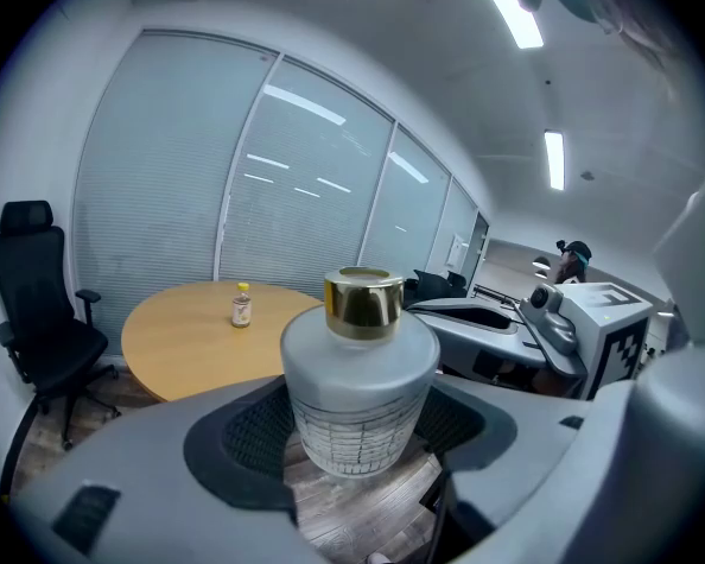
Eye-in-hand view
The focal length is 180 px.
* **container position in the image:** (x=361, y=388)
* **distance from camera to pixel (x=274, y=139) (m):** 0.94
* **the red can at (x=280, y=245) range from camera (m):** no red can in view
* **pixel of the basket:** not found
